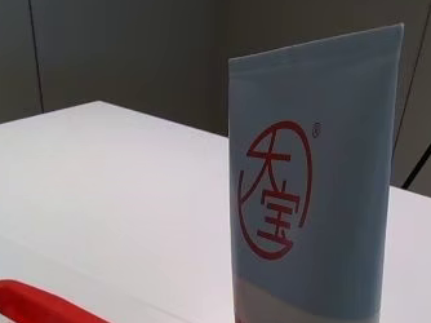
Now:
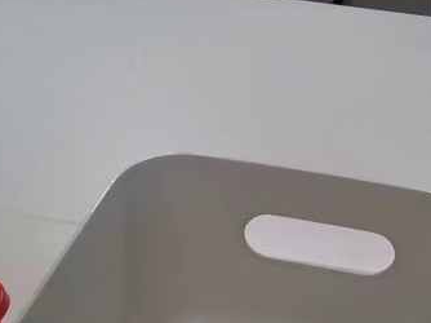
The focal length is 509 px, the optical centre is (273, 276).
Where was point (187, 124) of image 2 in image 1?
hidden
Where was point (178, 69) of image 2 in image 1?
hidden
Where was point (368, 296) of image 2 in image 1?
out of view
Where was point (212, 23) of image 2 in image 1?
hidden
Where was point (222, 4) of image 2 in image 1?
hidden
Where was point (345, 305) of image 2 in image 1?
out of view
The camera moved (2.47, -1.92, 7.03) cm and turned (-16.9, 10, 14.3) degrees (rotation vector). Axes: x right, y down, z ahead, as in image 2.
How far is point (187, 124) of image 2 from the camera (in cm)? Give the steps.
Same point in image 1: hidden, so can't triangulate
Depth by eye ~ 47.3 cm
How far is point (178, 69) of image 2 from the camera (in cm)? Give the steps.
Same point in image 1: hidden, so can't triangulate
Depth by eye ~ 53.0 cm
